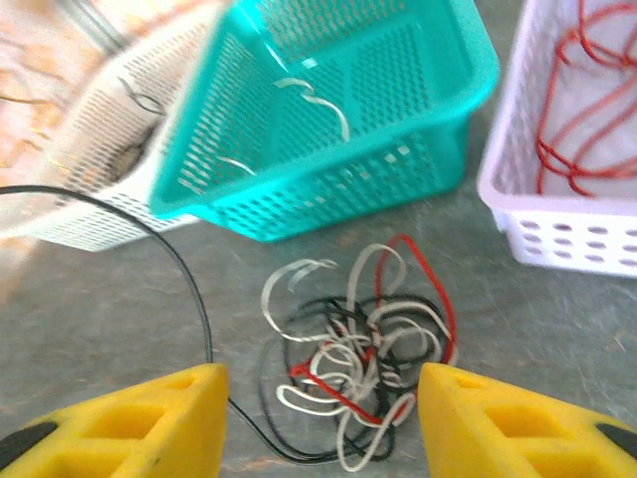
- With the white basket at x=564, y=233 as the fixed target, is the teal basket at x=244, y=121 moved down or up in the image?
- down
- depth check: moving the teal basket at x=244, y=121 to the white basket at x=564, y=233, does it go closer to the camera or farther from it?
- closer
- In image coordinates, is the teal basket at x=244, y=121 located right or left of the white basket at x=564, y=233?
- left
